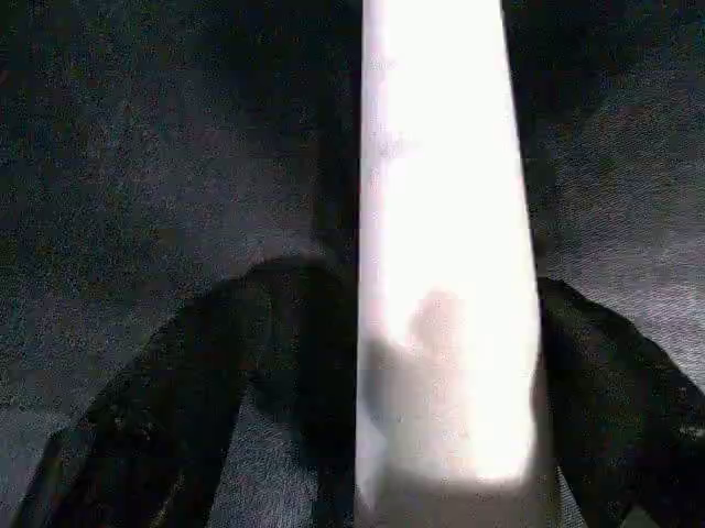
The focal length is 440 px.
If you stretched a string from pixel (463, 421) straight to pixel (452, 356), how long would it be, in centimeters? Round it.
Around 1 cm.

What distance is pixel (463, 421) from the camera at, in centimeters? Round it.
It's 7 cm away.

Find the depth of pixel (452, 356). [centimeters] Round it.
Depth: 7 cm.

